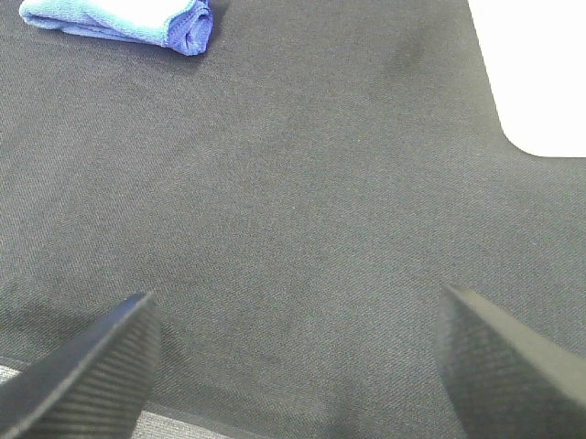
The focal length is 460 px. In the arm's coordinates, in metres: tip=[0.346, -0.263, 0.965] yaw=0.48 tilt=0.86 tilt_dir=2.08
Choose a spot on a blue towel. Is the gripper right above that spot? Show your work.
Blue towel: pixel (179, 25)
Going straight down, the gripper lands at: (293, 400)
Error right in the picture ≈ -0.097 m
Error up in the picture ≈ 0.296 m
Picture right, in the arm's axes = (cos(yaw), sin(yaw)) = (cos(0.48), sin(0.48)) = (0.887, 0.462)
Picture up, in the arm's axes = (-sin(yaw), cos(yaw)) = (-0.462, 0.887)
Move = error right * picture right + error up * picture up = -0.097 * (0.887, 0.462) + 0.296 * (-0.462, 0.887) = (-0.223, 0.218) m
Goal = tip + move = (0.346, -0.263) + (-0.223, 0.218) = (0.123, -0.045) m
Length of the move = sqrt((-0.223)^2 + 0.218^2) = 0.312 m
Lined up (within 0.02 m)? 0.312 >= 0.02, so no
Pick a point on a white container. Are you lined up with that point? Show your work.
White container: pixel (532, 40)
Going straight down, the gripper lands at: (293, 400)
Error right in the picture ≈ 0.231 m
Error up in the picture ≈ 0.318 m
Picture right, in the arm's axes = (cos(yaw), sin(yaw)) = (cos(0.48), sin(0.48)) = (0.887, 0.462)
Picture up, in the arm's axes = (-sin(yaw), cos(yaw)) = (-0.462, 0.887)
Move = error right * picture right + error up * picture up = 0.231 * (0.887, 0.462) + 0.318 * (-0.462, 0.887) = (0.058, 0.389) m
Goal = tip + move = (0.346, -0.263) + (0.058, 0.389) = (0.404, 0.126) m
Length of the move = sqrt(0.058^2 + 0.389^2) = 0.393 m
Lined up (within 0.02 m)? 0.393 >= 0.02, so no
